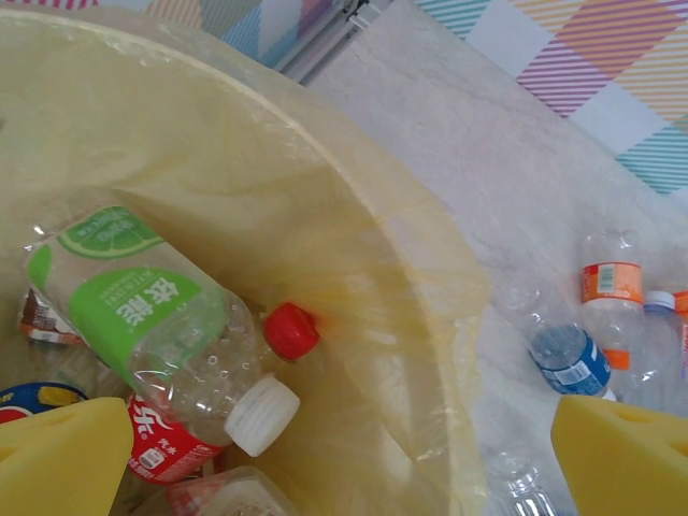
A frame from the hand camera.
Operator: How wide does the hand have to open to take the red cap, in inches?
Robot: 1.2
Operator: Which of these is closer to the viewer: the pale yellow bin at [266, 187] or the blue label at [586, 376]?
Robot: pale yellow bin
